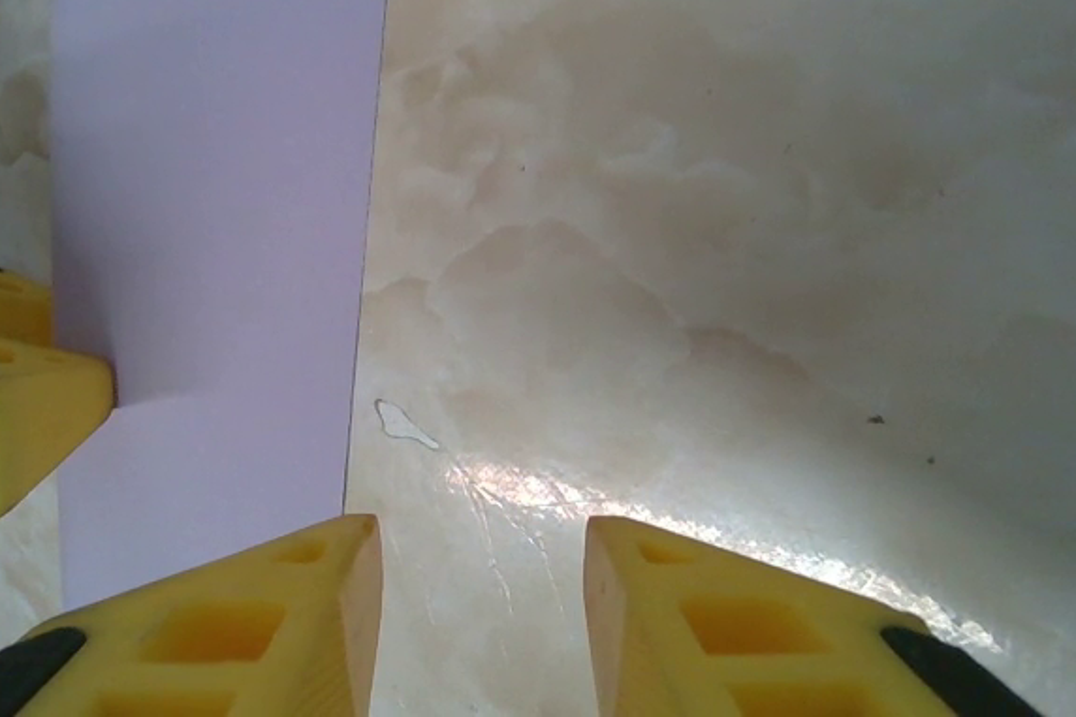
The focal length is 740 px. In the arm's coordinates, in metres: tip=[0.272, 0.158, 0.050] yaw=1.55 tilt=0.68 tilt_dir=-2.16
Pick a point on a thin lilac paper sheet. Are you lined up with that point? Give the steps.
Thin lilac paper sheet: pixel (213, 106)
Going straight down, the gripper lands at: (615, 458)
Gap right in the picture ≈ -0.094 m
Gap up in the picture ≈ 0.065 m
Picture right, in the arm's axes = (cos(yaw), sin(yaw)) = (cos(1.55), sin(1.55)) = (0.021, 1.000)
Picture up, in the arm's axes = (-sin(yaw), cos(yaw)) = (-1.000, 0.021)
Move = gap right · picture right + gap up · picture up = -0.094 · (0.021, 1.000) + 0.065 · (-1.000, 0.021) = (-0.067, -0.093) m
Target = tip + move = (0.272, 0.158) + (-0.067, -0.093) = (0.205, 0.065) m
Length of the move = √((-0.067)² + (-0.093)²) = 0.115 m
Lined up (within 0.02 m)? 0.115 ≥ 0.02, so no
